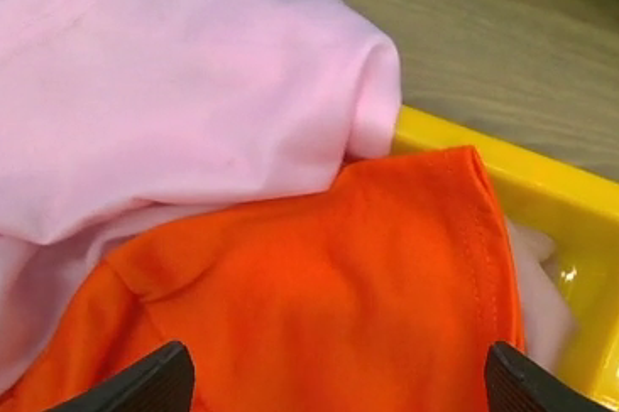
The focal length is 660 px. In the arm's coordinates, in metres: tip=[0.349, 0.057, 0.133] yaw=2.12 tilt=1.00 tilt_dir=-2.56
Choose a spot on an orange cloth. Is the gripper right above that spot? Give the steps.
Orange cloth: at (337, 316)
Spot straight below the gripper: (356, 358)
Error right in the image ≈ -0.006 m
Error up in the image ≈ 0.014 m
Image right, in the arm's axes = (cos(yaw), sin(yaw)) = (cos(2.12), sin(2.12)) = (-0.522, 0.853)
Image up, in the arm's axes = (-sin(yaw), cos(yaw)) = (-0.853, -0.522)
Move = error right × image right + error up × image up = -0.006 × (-0.522, 0.853) + 0.014 × (-0.853, -0.522) = (-0.009, -0.012) m
Target = tip + move = (0.349, 0.057) + (-0.009, -0.012) = (0.340, 0.045) m
Length of the move = √((-0.009)² + (-0.012)²) = 0.015 m
Lined up (within 0.02 m)? 0.015 < 0.02, so yes
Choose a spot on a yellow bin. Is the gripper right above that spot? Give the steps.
Yellow bin: at (616, 237)
Spot straight below the gripper: (356, 358)
Error right in the image ≈ 0.084 m
Error up in the image ≈ 0.039 m
Image right, in the arm's axes = (cos(yaw), sin(yaw)) = (cos(2.12), sin(2.12)) = (-0.522, 0.853)
Image up, in the arm's axes = (-sin(yaw), cos(yaw)) = (-0.853, -0.522)
Move = error right × image right + error up × image up = 0.084 × (-0.522, 0.853) + 0.039 × (-0.853, -0.522) = (-0.077, 0.051) m
Target = tip + move = (0.349, 0.057) + (-0.077, 0.051) = (0.272, 0.108) m
Length of the move = √((-0.077)² + 0.051²) = 0.092 m
Lined up (within 0.02 m)? 0.092 ≥ 0.02, so no
